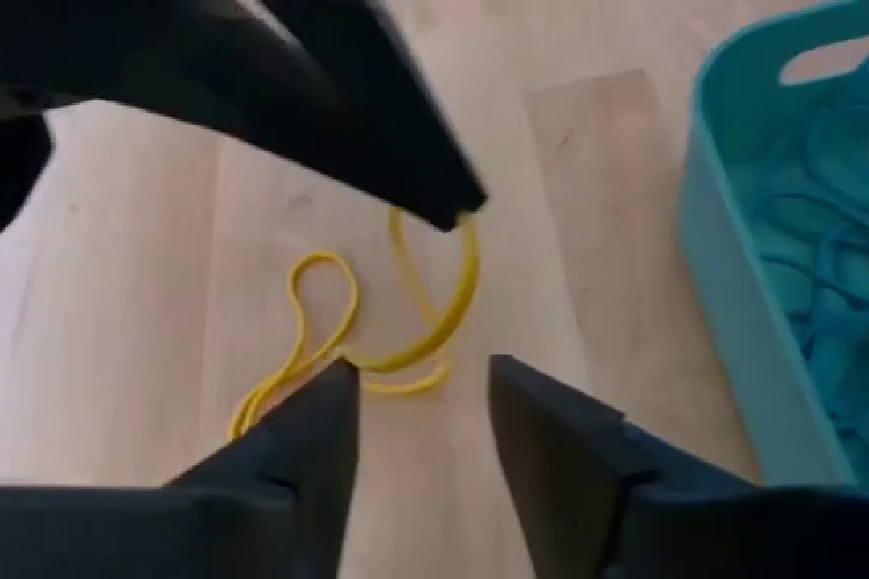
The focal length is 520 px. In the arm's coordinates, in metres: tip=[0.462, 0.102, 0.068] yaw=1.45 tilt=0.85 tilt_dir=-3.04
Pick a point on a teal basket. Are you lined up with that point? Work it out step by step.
Teal basket: pixel (749, 106)
Spot straight below the gripper: (468, 446)
Error right in the picture ≈ 0.094 m
Error up in the picture ≈ 0.084 m
Picture right, in the arm's axes = (cos(yaw), sin(yaw)) = (cos(1.45), sin(1.45)) = (0.121, 0.993)
Picture up, in the arm's axes = (-sin(yaw), cos(yaw)) = (-0.993, 0.121)
Move = error right × picture right + error up × picture up = 0.094 × (0.121, 0.993) + 0.084 × (-0.993, 0.121) = (-0.072, 0.104) m
Target = tip + move = (0.462, 0.102) + (-0.072, 0.104) = (0.390, 0.206) m
Distance to move = √((-0.072)² + 0.104²) = 0.126 m
Lined up (within 0.02 m)? 0.126 ≥ 0.02, so no
